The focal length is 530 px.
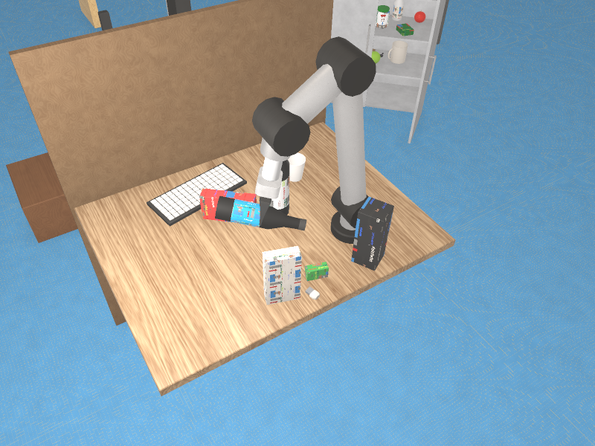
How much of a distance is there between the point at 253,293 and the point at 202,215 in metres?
0.33

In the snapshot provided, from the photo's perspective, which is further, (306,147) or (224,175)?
(306,147)

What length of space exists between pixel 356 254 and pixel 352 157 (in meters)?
0.30

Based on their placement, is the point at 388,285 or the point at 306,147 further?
the point at 388,285

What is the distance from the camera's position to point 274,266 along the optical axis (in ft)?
4.28

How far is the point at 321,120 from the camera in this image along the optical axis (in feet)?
6.59

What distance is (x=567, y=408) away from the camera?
1898mm

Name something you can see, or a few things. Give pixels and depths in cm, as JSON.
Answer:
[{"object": "cup", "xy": [296, 166], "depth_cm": 170.8}, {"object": "keyboard", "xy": [190, 191], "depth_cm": 169.6}, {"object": "bottle", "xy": [253, 214], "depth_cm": 133.1}, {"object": "box", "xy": [282, 274], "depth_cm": 133.3}]

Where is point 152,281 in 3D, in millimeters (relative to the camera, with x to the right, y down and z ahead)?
(-399, 161, 1457)

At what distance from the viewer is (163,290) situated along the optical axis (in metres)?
1.44

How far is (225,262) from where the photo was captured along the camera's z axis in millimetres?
1512

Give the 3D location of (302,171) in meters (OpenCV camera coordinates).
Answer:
(0.016, -0.171, 1.743)

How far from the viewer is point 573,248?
2453 mm

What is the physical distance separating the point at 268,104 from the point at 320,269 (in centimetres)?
49.3

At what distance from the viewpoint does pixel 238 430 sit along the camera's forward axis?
5.963ft

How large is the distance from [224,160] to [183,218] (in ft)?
1.01

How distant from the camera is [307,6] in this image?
5.435 ft

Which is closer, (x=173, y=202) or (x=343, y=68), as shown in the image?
(x=343, y=68)
